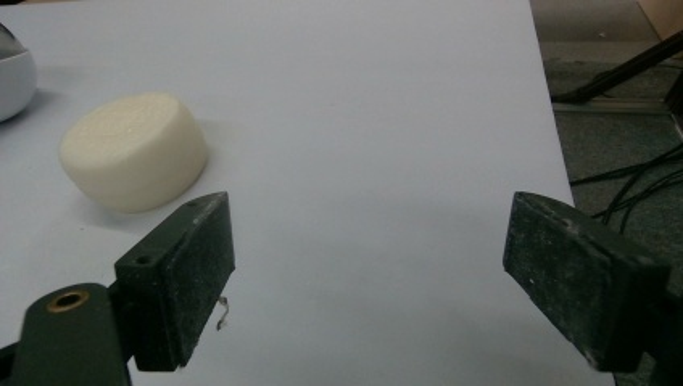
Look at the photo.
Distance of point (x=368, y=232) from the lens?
145 millimeters.
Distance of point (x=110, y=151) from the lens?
158 millimeters.
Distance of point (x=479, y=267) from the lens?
128 millimeters.
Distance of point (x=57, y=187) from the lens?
202 millimeters.
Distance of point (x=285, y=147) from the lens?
191 millimeters.
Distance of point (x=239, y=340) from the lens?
123 millimeters.
